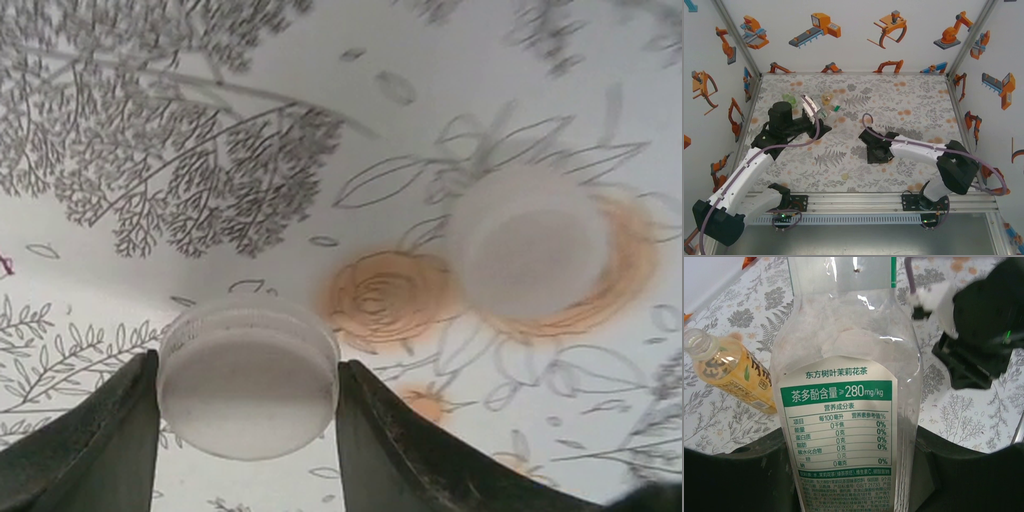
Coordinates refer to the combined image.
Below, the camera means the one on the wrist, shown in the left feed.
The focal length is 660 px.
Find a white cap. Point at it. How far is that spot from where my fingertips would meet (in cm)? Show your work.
Where the fingertips would meet: pixel (248, 369), depth: about 14.9 cm
White cap: pixel (246, 380), depth: about 13.6 cm
Ahead = object depth - fingertip depth = 13.6 - 14.9 = -1.3 cm
Right of the fingertips: about 0.0 cm
Down from the fingertips: about 0.1 cm
Total distance = sqrt(ahead^2 + right^2 + down^2) = sqrt((-1.3)^2 + 0.0^2 + 0.1^2) = 1.3 cm
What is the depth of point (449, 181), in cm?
14.1
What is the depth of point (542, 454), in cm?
18.3
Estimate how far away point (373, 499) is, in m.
0.103
